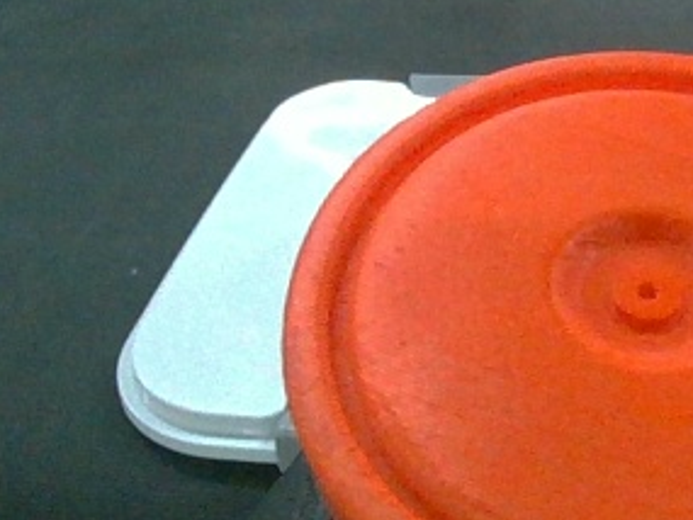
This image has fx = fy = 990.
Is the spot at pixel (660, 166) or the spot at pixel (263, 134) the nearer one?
That's the spot at pixel (660, 166).
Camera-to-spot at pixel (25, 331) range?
That's 50.0 cm.
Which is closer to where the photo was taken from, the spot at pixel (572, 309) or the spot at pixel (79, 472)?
That's the spot at pixel (572, 309).
